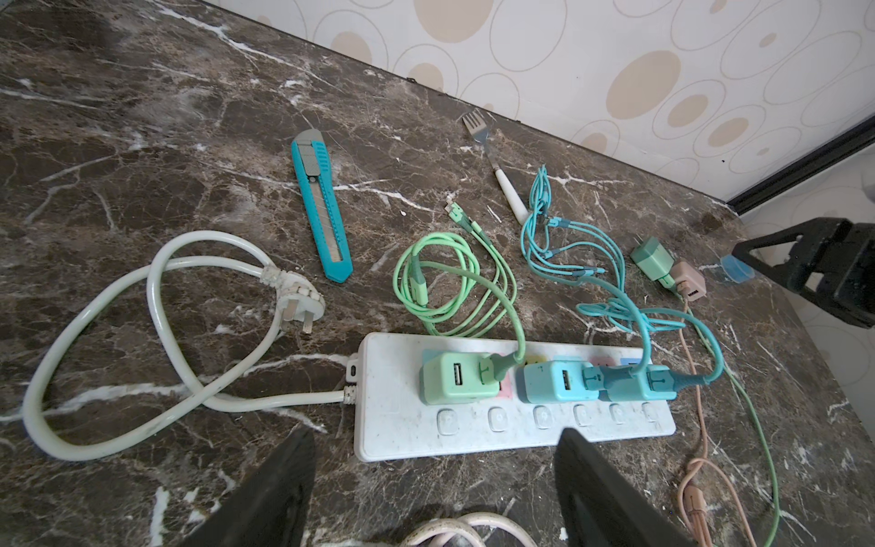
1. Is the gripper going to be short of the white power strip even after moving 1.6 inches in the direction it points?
Yes.
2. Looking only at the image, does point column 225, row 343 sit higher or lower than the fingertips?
Higher.
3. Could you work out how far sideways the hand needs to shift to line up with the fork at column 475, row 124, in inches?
2.5 to the right
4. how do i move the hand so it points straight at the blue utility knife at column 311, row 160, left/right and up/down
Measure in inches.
4.4 to the left, 1.9 up
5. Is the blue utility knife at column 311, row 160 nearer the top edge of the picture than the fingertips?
Yes.
